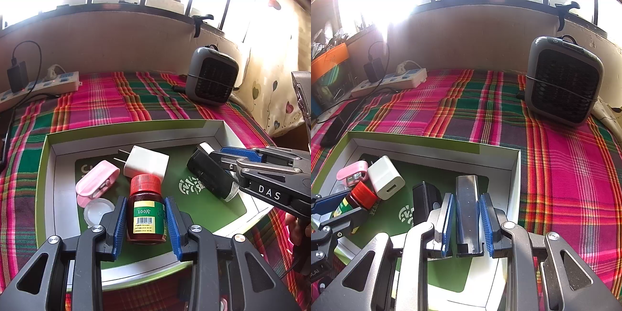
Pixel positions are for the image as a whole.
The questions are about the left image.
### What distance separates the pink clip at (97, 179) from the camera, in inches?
I'd estimate 5 inches.

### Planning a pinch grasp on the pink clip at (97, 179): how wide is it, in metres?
About 0.02 metres, judging by the image.

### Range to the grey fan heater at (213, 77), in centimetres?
The grey fan heater at (213, 77) sits about 25 centimetres away.

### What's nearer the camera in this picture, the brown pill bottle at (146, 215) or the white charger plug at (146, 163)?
That would be the brown pill bottle.

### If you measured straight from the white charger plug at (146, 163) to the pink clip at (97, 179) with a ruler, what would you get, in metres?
I get 0.05 metres.

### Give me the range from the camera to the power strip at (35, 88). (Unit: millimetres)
It's about 220 millimetres away.

